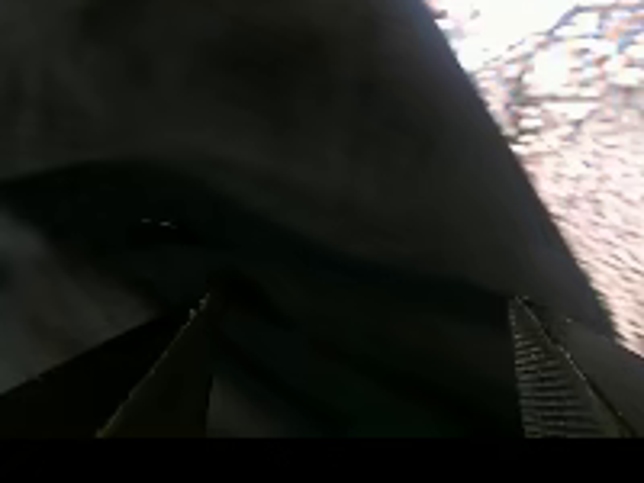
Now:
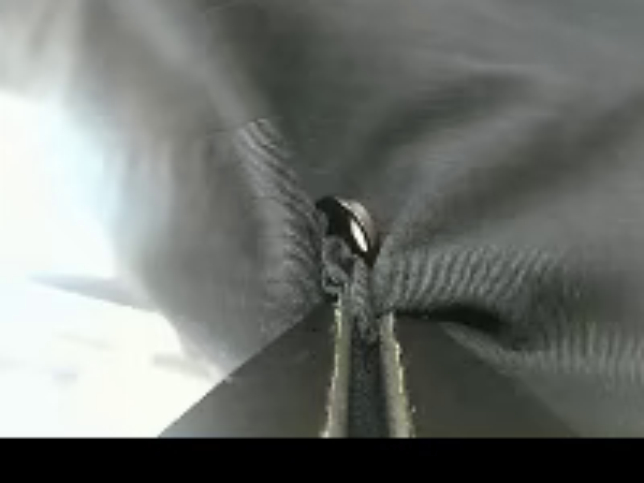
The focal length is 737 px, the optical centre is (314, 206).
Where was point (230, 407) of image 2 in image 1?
on the gripper
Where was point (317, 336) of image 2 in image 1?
on the gripper
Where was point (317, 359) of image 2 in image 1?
on the gripper
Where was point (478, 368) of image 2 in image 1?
on the gripper
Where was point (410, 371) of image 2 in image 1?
on the gripper
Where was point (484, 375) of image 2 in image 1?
on the gripper
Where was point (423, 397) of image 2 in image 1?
on the gripper
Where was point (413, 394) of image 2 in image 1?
on the gripper
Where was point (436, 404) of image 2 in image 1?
on the gripper
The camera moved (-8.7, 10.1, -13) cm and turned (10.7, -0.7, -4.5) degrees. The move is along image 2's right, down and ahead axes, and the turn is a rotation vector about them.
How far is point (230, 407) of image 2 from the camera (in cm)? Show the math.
In image 1: it moves with the camera, so can't triangulate
Depth by eye ~ 10.6 cm
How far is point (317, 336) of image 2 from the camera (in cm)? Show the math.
In image 1: it moves with the camera, so can't triangulate
Depth by eye ~ 13.6 cm
